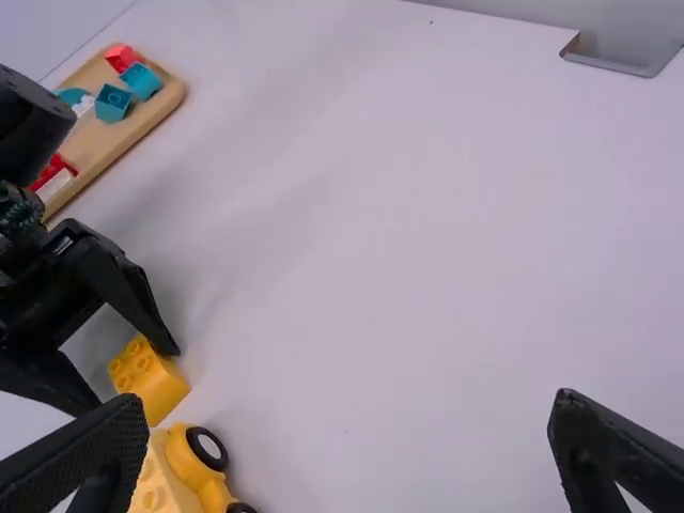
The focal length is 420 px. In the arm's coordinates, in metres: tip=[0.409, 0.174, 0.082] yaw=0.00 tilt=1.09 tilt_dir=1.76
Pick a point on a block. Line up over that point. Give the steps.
Block: at (148, 374)
Going straight down, the gripper lands at: (440, 481)
Error right in the image ~ -0.166 m
Error up in the image ~ 0.064 m
Image right, in the arm's axes = (cos(yaw), sin(yaw)) = (cos(0.00), sin(0.00)) = (1.000, 0.000)
Image up, in the arm's axes = (-sin(yaw), cos(yaw)) = (0.000, 1.000)
Move = error right * image right + error up * image up = -0.166 * (1.000, 0.000) + 0.064 * (0.000, 1.000) = (-0.166, 0.064) m
Goal = tip + move = (0.409, 0.174) + (-0.166, 0.064) = (0.243, 0.238) m
Length of the move = sqrt((-0.166)**2 + 0.064**2) = 0.178 m
Lined up to begin with (within 0.02 m)? 0.178 >= 0.02, so no
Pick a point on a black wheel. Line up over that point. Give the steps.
Black wheel: at (205, 444)
Going straight down, the gripper lands at: (440, 481)
Error right in the image ~ -0.118 m
Error up in the image ~ 0.021 m
Image right, in the arm's axes = (cos(yaw), sin(yaw)) = (cos(0.00), sin(0.00)) = (1.000, 0.000)
Image up, in the arm's axes = (-sin(yaw), cos(yaw)) = (0.000, 1.000)
Move = error right * image right + error up * image up = -0.118 * (1.000, 0.000) + 0.021 * (0.000, 1.000) = (-0.118, 0.021) m
Goal = tip + move = (0.409, 0.174) + (-0.118, 0.021) = (0.291, 0.195) m
Length of the move = sqrt((-0.118)**2 + 0.021**2) = 0.120 m
Lined up to begin with (within 0.02 m)? 0.120 >= 0.02, so no
